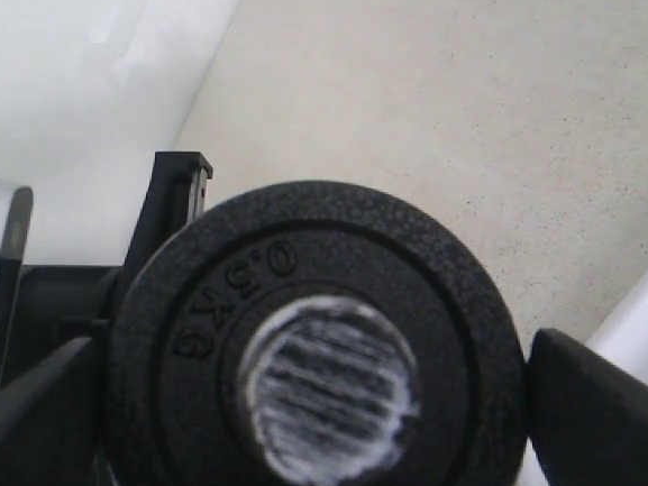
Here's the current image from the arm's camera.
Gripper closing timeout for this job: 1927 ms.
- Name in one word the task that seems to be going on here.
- Holding
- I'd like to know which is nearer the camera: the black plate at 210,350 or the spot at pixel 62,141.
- the black plate at 210,350
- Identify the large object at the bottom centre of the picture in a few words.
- a black 0.5 kg weight plate
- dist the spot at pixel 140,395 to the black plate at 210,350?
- 1.5 centimetres
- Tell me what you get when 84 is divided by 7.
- 84 divided by 7 is 12.
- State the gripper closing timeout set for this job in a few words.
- 1927 ms
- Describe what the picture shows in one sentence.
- A round black weight marked 0.5 KG is seen close up between blurry dark gripper fingers, with a pale speckled surface behind it.
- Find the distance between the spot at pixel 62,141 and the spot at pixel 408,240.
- 66.6 centimetres
